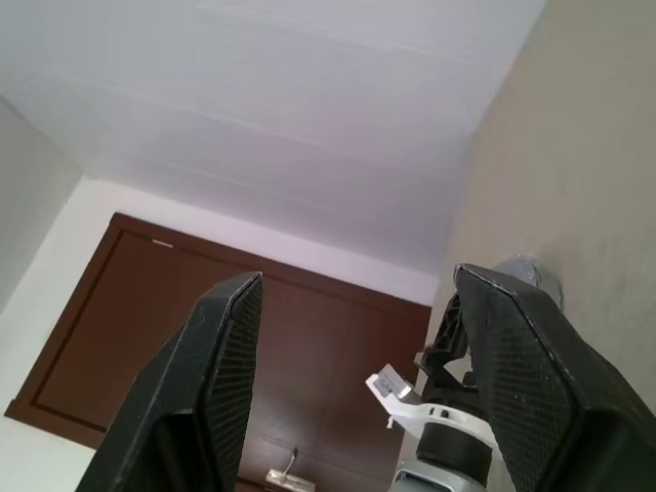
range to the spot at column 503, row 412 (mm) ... 77
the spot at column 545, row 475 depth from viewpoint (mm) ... 63
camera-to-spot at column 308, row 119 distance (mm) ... 883
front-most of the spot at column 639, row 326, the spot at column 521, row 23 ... spot at column 639, row 326
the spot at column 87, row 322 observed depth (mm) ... 1284
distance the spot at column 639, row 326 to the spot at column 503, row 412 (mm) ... 194
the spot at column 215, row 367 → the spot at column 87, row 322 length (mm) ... 1441
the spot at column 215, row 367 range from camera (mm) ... 65
